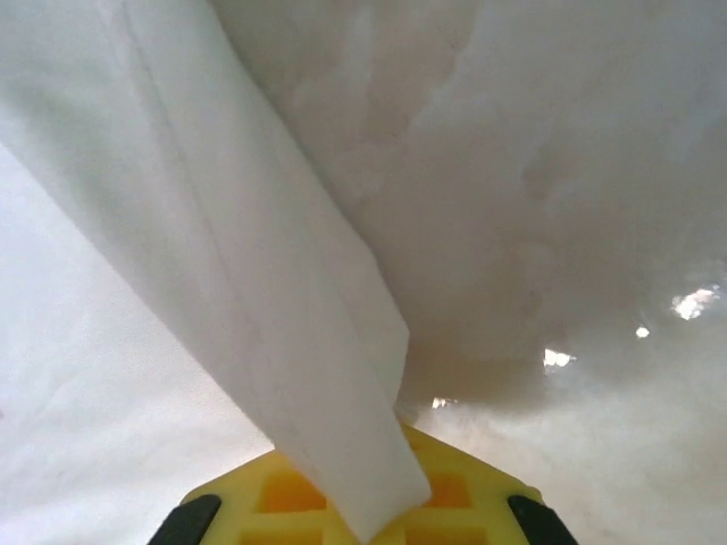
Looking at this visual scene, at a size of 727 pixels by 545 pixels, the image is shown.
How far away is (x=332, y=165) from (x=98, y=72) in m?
0.05

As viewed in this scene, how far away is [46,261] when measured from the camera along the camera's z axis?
0.402ft

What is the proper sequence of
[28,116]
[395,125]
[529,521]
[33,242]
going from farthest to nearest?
[33,242] → [28,116] → [395,125] → [529,521]

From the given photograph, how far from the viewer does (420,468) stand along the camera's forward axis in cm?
7.1

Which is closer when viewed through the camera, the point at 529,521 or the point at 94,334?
the point at 529,521

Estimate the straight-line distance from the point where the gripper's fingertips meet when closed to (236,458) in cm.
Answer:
5.5

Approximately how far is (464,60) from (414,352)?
58 millimetres

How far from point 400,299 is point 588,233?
0.123 ft

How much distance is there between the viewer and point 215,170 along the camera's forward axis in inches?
3.42

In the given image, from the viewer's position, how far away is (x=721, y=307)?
75mm

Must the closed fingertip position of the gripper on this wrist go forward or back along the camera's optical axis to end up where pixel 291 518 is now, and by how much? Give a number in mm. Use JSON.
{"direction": "back", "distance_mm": 35}

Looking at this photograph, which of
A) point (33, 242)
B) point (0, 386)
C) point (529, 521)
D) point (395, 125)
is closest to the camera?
point (529, 521)

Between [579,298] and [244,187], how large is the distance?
0.216ft

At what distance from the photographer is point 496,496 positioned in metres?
0.06

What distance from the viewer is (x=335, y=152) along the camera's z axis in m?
0.09

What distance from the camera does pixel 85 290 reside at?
122 mm

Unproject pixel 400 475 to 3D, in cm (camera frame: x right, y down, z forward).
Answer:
(0.6, 3.1, 6.9)

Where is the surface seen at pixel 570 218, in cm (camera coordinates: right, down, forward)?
(3.6, -1.0, 7.7)

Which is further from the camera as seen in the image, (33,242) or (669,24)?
(33,242)

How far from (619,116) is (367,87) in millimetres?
41

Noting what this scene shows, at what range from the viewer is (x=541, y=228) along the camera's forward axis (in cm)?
7.9

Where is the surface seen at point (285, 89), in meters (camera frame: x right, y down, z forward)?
(-0.015, -0.035, 0.083)

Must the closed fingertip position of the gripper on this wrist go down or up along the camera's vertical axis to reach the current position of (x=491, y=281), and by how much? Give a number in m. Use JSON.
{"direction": "up", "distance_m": 0.035}

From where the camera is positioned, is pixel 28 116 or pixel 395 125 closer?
pixel 395 125

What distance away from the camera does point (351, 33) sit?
0.08 m

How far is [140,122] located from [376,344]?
0.07 metres

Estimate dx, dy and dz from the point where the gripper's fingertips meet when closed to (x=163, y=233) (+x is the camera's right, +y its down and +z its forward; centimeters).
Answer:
(-4.6, -4.5, 0.8)
